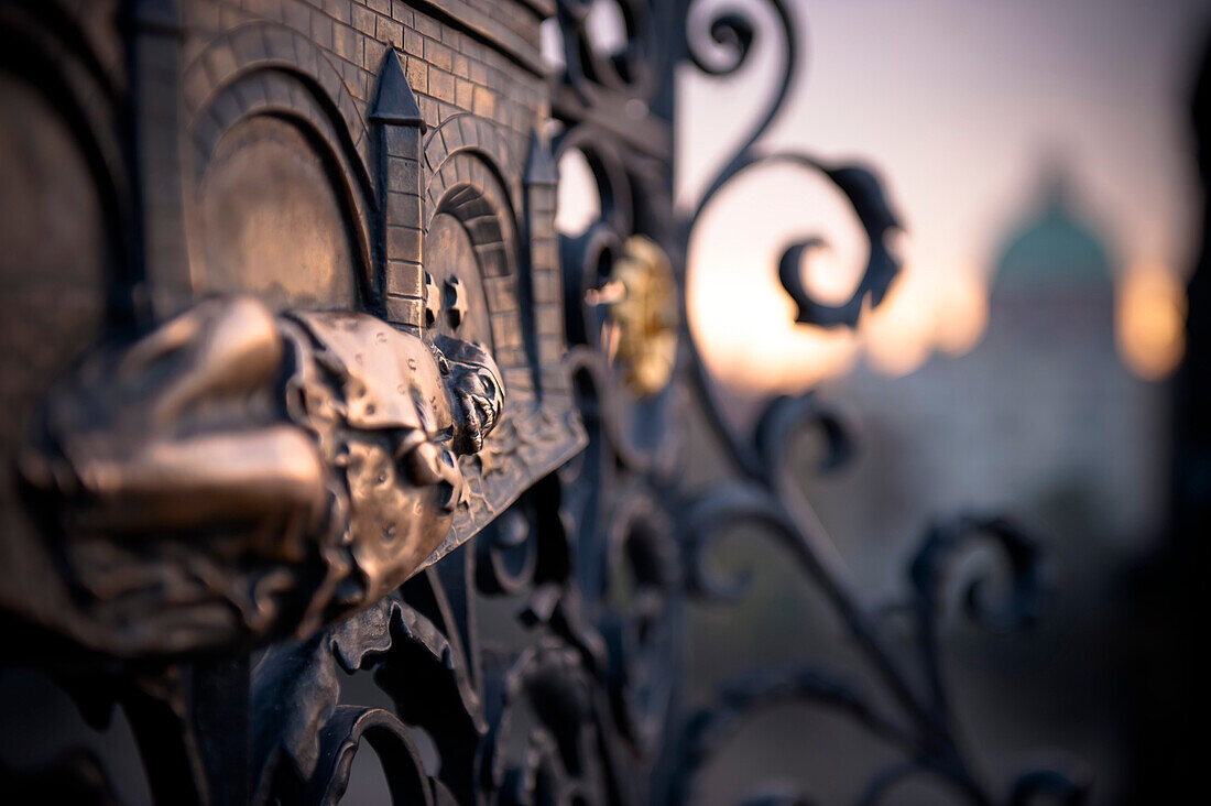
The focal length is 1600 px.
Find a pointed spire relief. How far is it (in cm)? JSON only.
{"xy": [395, 96], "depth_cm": 78.8}
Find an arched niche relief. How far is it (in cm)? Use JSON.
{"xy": [279, 195], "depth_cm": 71.6}
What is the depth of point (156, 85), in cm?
63.8
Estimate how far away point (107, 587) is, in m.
0.606
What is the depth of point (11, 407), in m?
0.589
